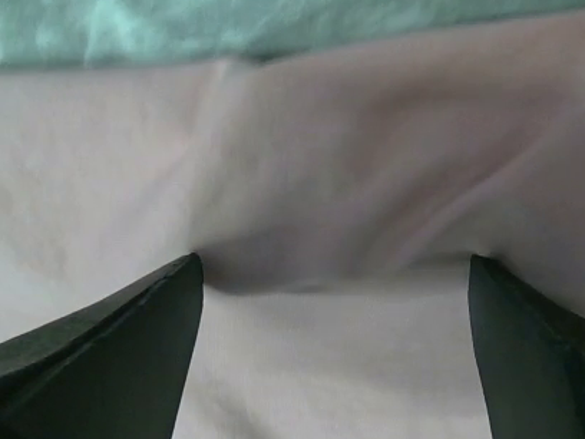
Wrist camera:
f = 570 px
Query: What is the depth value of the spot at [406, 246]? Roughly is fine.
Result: About 6 in
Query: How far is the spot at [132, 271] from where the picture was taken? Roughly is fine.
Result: About 7 in
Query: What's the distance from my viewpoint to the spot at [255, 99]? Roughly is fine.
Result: About 6 in
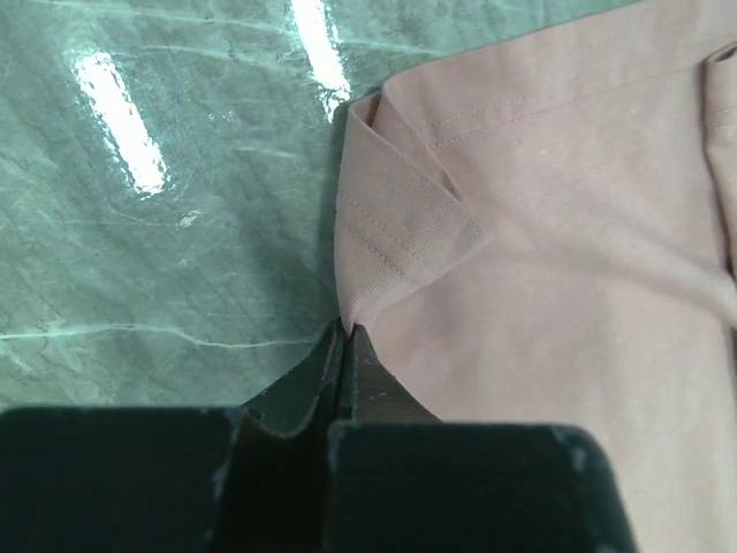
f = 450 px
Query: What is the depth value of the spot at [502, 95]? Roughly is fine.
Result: About 6 in
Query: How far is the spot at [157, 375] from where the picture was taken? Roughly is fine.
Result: About 6 in
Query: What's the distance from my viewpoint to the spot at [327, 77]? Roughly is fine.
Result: About 6 in
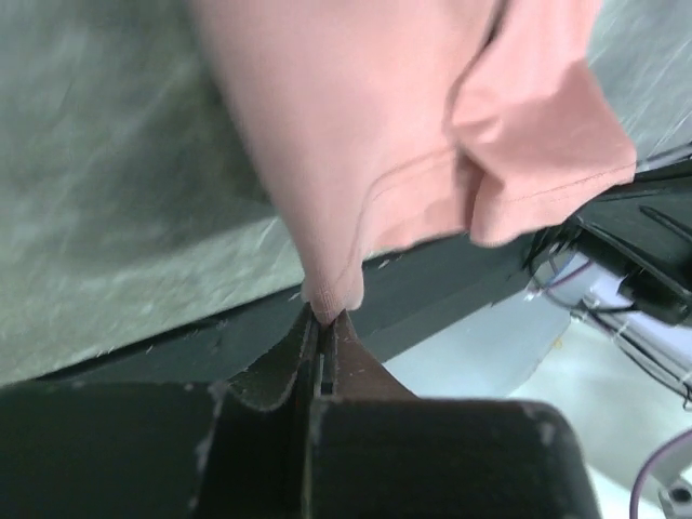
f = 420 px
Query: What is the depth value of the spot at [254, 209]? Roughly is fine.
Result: About 7 in
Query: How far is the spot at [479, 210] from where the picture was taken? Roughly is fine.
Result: About 8 in
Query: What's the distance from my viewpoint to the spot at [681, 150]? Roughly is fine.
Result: About 21 in
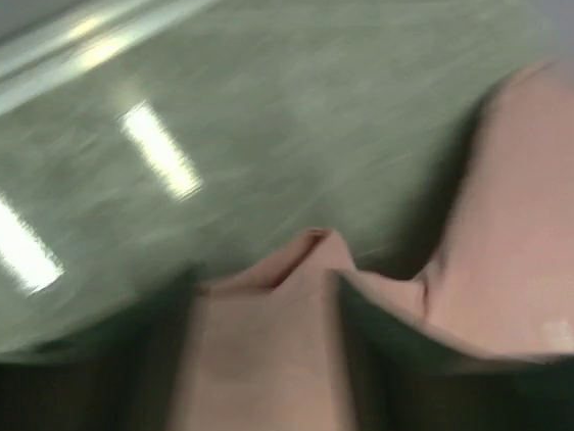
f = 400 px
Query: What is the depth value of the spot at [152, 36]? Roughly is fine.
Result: About 12 in
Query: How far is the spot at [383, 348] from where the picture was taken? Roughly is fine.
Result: About 3 in
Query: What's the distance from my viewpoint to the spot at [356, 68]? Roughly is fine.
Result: About 15 in
